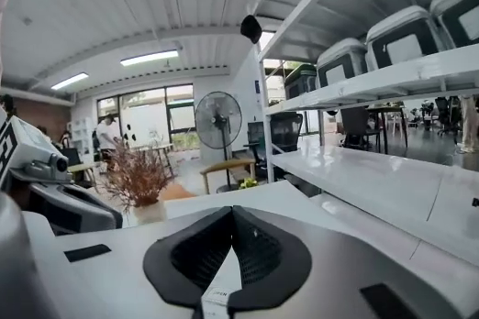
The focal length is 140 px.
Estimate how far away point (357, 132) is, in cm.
134.0
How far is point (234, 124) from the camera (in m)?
1.985
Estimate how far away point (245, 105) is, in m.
4.350
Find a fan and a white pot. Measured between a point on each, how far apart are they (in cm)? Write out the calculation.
Fan: at (218, 115), depth ≈ 194.7 cm
White pot: at (153, 214), depth ≈ 33.0 cm
Gap across the image ≈ 55.4 cm
Depth gap = 194.7 - 33.0 = 161.7 cm
Distance = √(gap across the image² + depth gap²) = √(55.4² + 161.7²) = 170.9 cm
